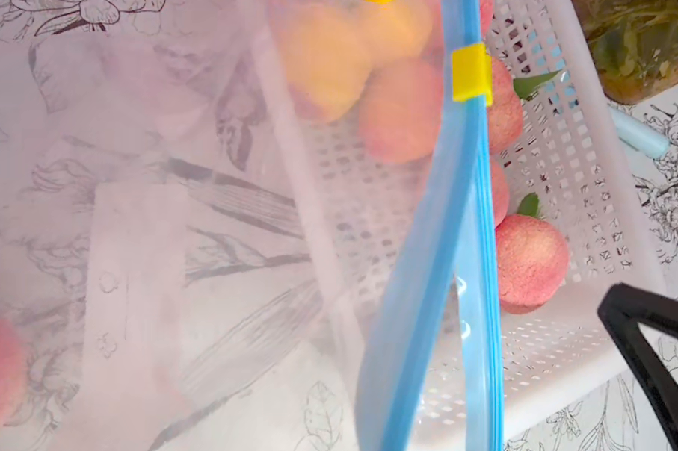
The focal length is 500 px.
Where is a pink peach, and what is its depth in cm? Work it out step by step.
Location: (534, 254)
Endpoints: (531, 218), (536, 308)
Apparent size = sqrt((536 - 531)^2 + (308 - 218)^2) = 90 px
True size: about 6.6 cm
Depth = focal length * true size / apparent size = 500 * 6.6 / 90 = 36.7 cm
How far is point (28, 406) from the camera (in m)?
0.28
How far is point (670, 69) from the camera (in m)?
0.54
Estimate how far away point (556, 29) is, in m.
0.41
